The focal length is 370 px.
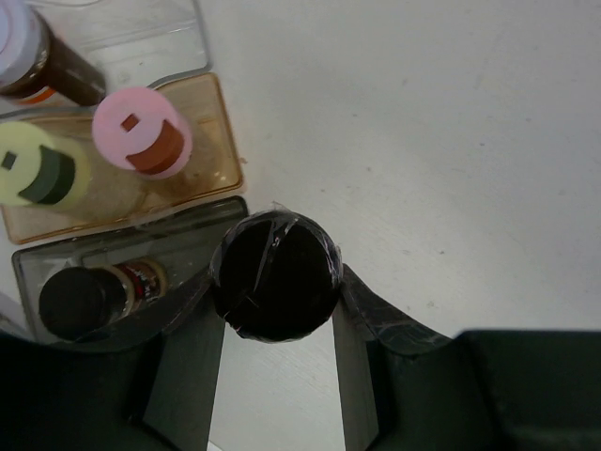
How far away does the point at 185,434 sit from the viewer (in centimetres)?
8.9

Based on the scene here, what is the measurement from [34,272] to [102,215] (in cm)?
5.9

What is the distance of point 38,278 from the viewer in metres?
0.26

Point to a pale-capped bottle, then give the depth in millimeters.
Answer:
(19, 42), 209 millimeters

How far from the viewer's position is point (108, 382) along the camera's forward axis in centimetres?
5.3

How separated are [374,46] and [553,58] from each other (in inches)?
6.22

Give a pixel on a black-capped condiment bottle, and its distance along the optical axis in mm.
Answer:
[274,272], 117 mm

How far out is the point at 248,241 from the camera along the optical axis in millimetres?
118

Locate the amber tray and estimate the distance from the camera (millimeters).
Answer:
(211, 160), 247 millimeters

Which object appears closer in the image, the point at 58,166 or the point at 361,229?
the point at 58,166

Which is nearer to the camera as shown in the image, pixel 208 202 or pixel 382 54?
pixel 208 202

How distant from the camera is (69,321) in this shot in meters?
0.20

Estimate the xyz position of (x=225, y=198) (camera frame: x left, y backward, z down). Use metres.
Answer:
(0.045, -0.246, -0.020)

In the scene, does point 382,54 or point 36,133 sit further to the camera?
point 382,54

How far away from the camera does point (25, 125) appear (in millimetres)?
197

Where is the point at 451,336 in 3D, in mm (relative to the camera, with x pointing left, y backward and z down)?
(-135, -314, 92)

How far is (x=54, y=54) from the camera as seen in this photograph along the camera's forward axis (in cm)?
23.4

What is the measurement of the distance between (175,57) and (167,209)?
140 millimetres

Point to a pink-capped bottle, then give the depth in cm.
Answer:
(142, 132), 19.9 cm

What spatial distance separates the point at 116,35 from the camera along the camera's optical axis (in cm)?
30.7

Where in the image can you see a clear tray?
(161, 38)

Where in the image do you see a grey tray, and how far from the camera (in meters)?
(179, 246), 0.307 meters

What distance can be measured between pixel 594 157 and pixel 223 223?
327mm
